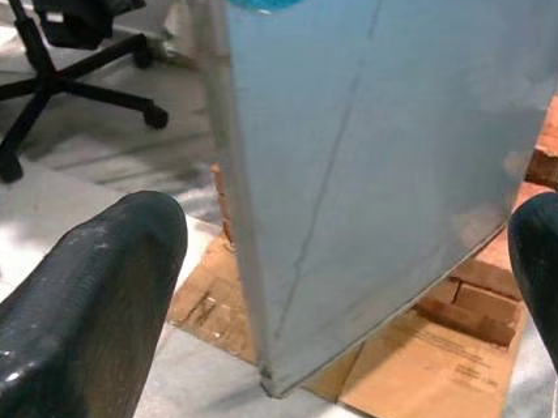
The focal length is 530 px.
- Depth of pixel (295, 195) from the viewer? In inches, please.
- Approximately 17.1 inches.
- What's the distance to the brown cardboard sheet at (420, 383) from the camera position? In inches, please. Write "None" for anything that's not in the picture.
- Approximately 34.3 inches.
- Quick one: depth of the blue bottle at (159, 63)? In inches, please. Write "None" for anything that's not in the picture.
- None
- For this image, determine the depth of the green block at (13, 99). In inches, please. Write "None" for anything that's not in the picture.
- None
